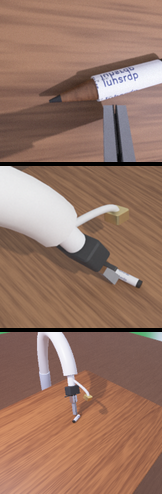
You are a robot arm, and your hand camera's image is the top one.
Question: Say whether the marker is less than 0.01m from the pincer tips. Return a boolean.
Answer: False

